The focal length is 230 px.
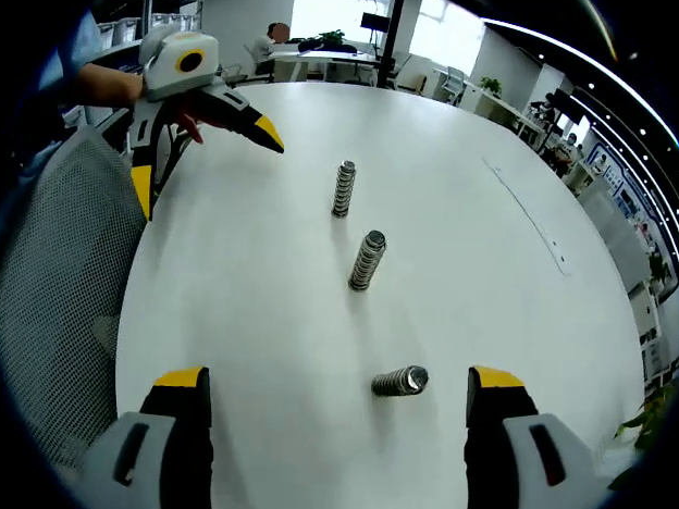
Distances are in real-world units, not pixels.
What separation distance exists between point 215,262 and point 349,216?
5.33 inches

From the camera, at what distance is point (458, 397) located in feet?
0.45

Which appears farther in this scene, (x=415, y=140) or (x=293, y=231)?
(x=415, y=140)

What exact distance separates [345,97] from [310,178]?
1.302ft

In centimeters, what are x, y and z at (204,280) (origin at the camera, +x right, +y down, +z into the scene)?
(-11.4, 2.0, 16.8)

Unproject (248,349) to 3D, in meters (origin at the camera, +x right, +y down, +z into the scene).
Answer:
(-0.065, 0.067, 0.143)

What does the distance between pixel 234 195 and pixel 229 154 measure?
0.10 meters

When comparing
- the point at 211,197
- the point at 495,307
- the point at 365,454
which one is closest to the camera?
the point at 365,454

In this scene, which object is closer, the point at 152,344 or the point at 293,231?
the point at 152,344

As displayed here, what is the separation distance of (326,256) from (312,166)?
0.451 feet

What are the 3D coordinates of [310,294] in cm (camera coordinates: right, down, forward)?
(-2.2, 3.1, 17.6)

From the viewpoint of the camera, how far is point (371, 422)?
124 millimetres

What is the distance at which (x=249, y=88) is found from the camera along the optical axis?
51.1cm

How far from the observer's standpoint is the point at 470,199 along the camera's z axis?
0.29 metres

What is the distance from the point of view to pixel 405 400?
134 mm

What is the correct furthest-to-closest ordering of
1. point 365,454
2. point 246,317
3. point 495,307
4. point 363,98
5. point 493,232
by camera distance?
1. point 363,98
2. point 493,232
3. point 495,307
4. point 246,317
5. point 365,454

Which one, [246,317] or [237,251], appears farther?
[237,251]

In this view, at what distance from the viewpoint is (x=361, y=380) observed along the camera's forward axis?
14.2 cm

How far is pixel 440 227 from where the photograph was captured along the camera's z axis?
24.1 centimetres

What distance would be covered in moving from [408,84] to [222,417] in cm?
517.1

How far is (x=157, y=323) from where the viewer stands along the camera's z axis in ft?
0.45

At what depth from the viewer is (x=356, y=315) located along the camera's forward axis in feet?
0.56

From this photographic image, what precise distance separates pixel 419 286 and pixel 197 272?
0.20m
